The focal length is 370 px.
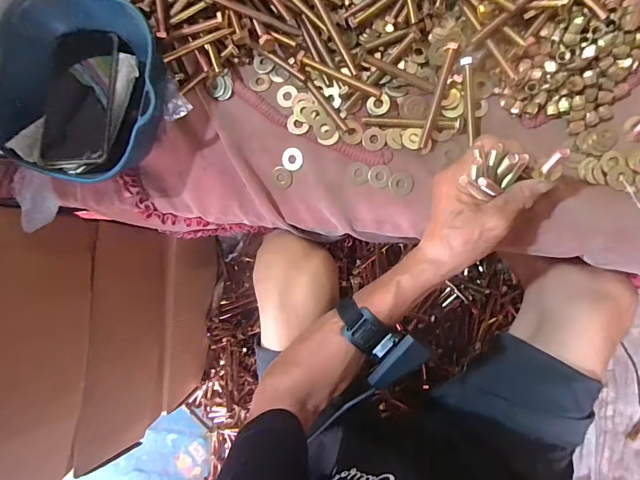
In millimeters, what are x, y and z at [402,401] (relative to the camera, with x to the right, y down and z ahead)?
(150, 297, 691)

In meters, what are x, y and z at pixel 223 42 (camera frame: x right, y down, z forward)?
(-0.111, -0.227, 0.428)

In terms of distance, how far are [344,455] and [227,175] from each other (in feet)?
1.735

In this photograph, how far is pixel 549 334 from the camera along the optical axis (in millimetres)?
502

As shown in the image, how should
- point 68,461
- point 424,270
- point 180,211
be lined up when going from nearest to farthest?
1. point 424,270
2. point 180,211
3. point 68,461

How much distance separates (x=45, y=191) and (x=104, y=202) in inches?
2.42

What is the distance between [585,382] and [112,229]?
2.290ft

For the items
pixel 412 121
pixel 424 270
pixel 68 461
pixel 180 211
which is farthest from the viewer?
pixel 68 461

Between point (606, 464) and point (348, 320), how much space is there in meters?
0.820

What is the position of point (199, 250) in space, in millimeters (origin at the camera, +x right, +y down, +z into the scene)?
(-265, 24, 815)

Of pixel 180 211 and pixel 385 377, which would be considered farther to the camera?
pixel 180 211

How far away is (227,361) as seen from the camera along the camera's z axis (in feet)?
2.523

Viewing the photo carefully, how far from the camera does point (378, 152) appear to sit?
0.414 meters

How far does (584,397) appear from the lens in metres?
0.469

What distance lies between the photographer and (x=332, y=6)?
41.4 cm

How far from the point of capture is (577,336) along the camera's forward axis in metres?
0.477

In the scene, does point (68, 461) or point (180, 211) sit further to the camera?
point (68, 461)

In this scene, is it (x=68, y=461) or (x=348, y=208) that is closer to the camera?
(x=348, y=208)

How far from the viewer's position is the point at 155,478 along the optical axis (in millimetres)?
922

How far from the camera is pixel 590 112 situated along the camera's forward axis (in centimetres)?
38.3

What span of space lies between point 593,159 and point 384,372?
0.302 m

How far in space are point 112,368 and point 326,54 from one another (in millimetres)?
541

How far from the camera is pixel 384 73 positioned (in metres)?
0.394
